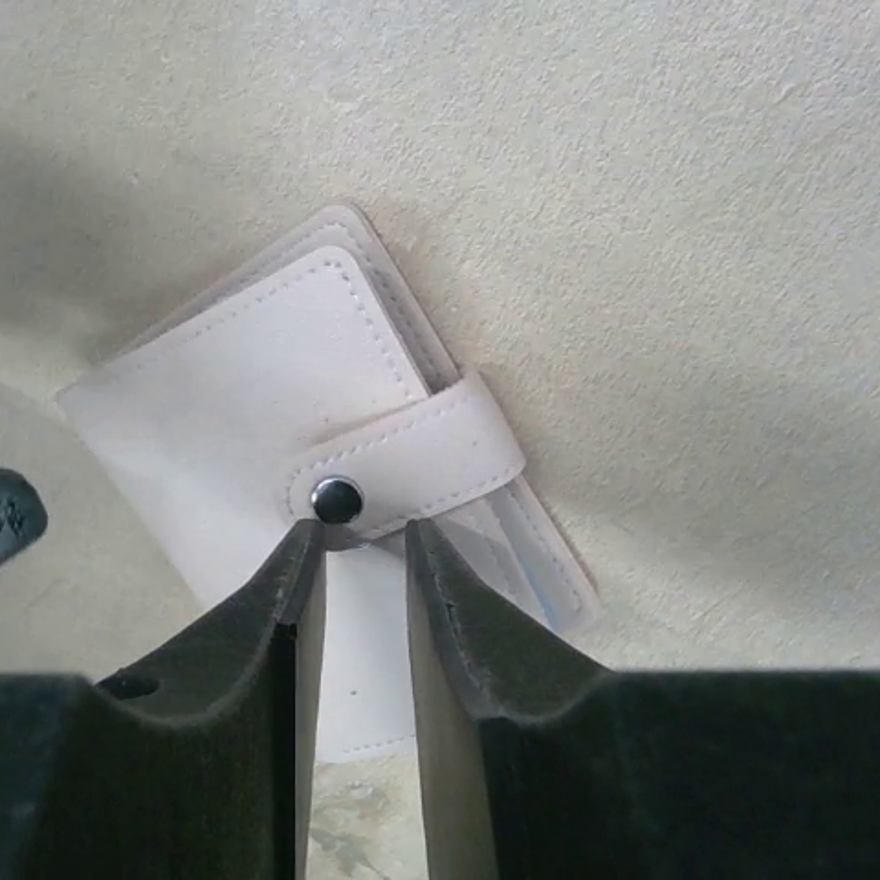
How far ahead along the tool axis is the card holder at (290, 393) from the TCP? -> ~2.2 cm
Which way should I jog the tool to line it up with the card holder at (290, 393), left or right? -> Left
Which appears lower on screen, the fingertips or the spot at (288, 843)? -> The spot at (288, 843)
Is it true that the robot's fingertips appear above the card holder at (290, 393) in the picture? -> No
